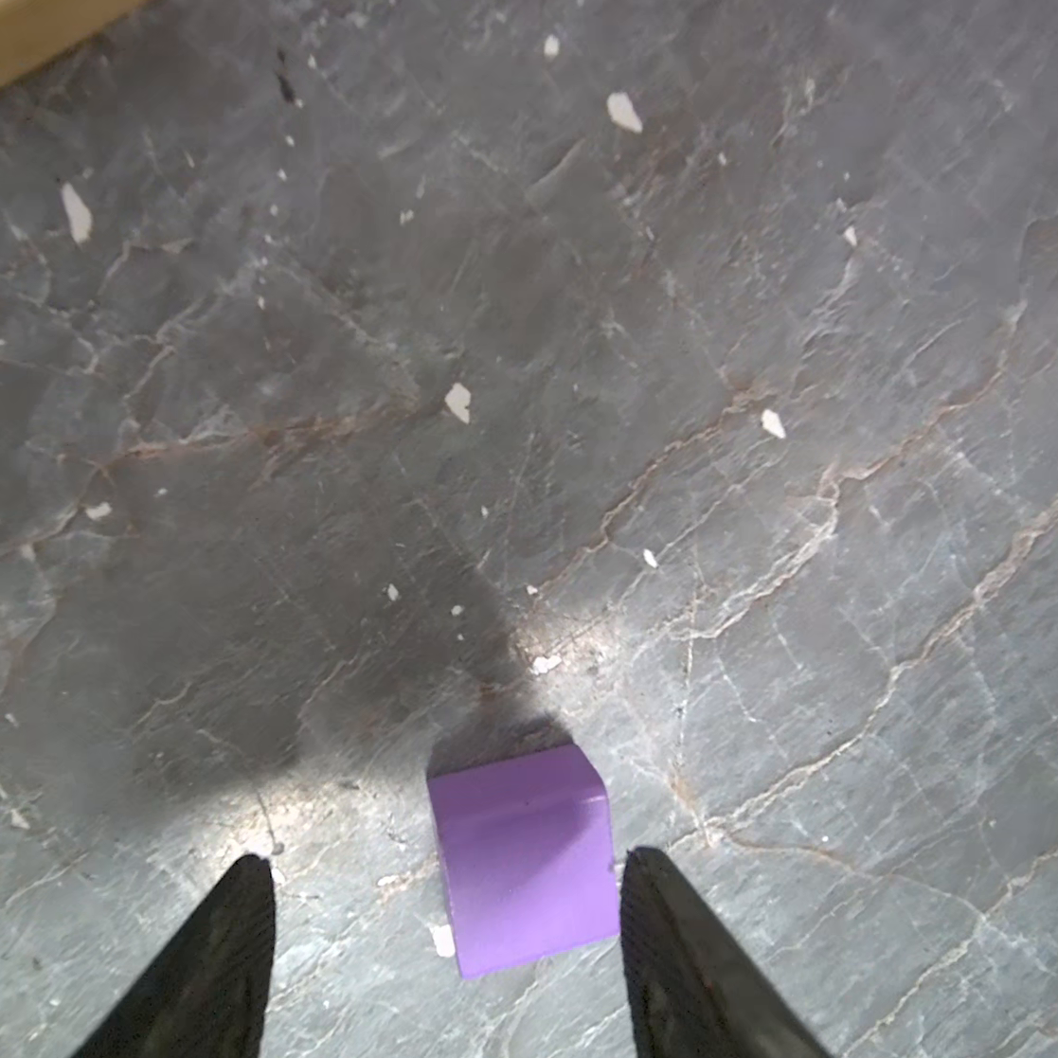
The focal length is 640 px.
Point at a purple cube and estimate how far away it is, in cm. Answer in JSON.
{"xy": [526, 868], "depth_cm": 10.9}
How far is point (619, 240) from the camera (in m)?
0.107
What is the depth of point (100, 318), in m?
0.095
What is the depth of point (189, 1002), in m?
0.072
